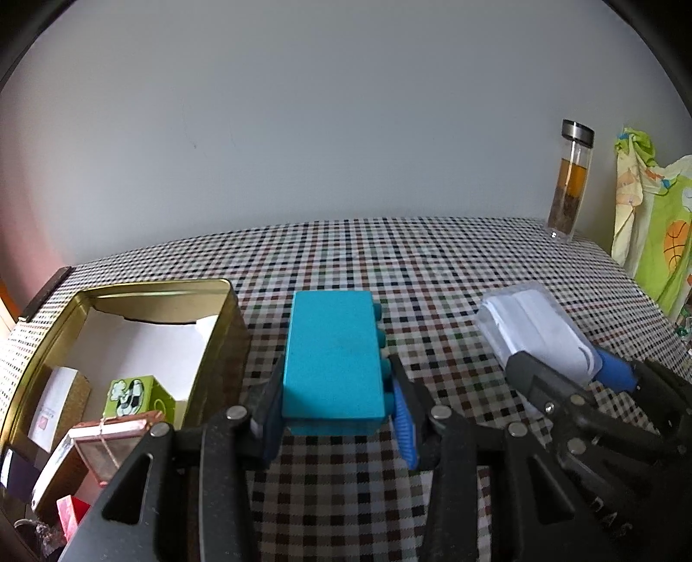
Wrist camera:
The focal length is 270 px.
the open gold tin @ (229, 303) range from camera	0.158 m
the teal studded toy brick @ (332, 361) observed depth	0.100 m
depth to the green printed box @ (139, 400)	0.109 m
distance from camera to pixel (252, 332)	0.202 m
